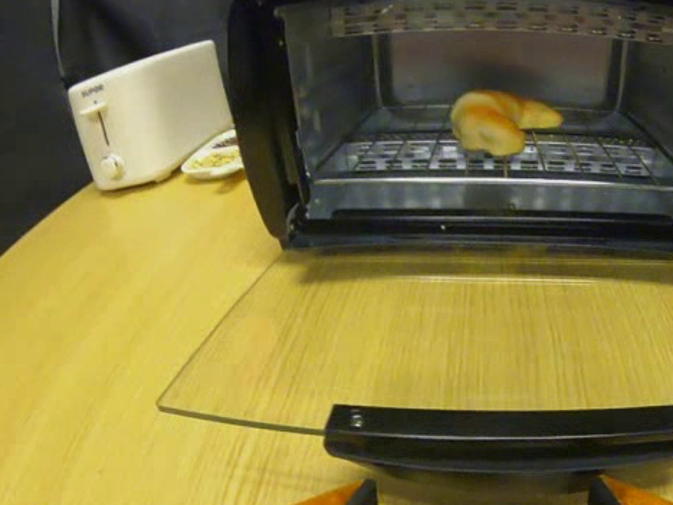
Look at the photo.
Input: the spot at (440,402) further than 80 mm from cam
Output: yes
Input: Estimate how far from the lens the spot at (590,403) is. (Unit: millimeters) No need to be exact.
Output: 157 mm
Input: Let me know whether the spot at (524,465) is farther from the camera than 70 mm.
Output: yes
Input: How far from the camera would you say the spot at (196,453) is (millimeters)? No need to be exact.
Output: 185 mm
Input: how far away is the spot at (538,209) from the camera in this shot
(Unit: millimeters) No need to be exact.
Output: 241 mm
